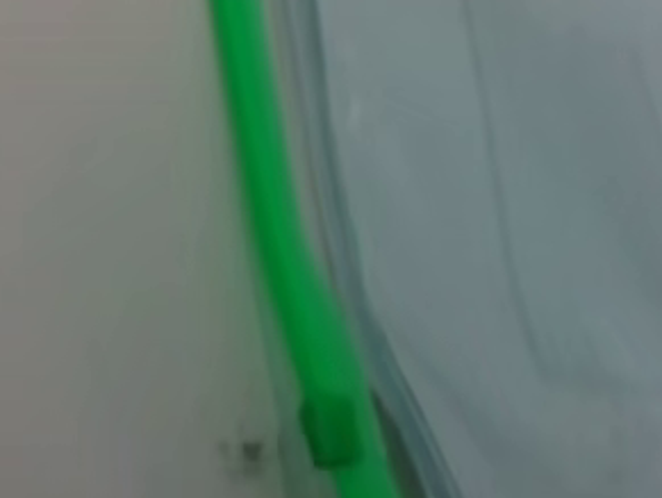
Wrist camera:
Query: Find how much deeper the surface at <578, 30> is than the surface at <89, 83> in this image.
(A) 8 inches
(B) 4 inches
Result: (B) 4 inches
Query: Estimate the true distance between the surface at <51, 17> and the surface at <390, 223>.
(A) 2 inches
(B) 3 inches
Result: (B) 3 inches
Query: Judging from the image, how far is the surface at <160, 376> from the surface at <556, 430>?
(A) 7 inches
(B) 26 inches
(C) 4 inches
(D) 13 inches
Result: (C) 4 inches
Query: Can you see whether the surface at <390, 223> or the surface at <160, 376> is farther from the camera?
(A) the surface at <390, 223>
(B) the surface at <160, 376>
Result: (A) the surface at <390, 223>
Query: What's the camera's distance to the slider at <333, 430>?
(A) 6 inches
(B) 9 inches
Result: (B) 9 inches
Query: i need the depth for the surface at <128, 114>
(A) 4 inches
(B) 10 inches
(C) 6 inches
Result: (B) 10 inches
Query: How far apart, point to point, are the surface at <89, 83> and the slider at <333, 430>?
(A) 1 inch
(B) 5 inches
(C) 2 inches
(D) 3 inches
Result: (D) 3 inches
Query: How far is the surface at <556, 430> from me, looking through this camera?
(A) 7 inches
(B) 11 inches
(C) 16 inches
(D) 5 inches
Result: (B) 11 inches
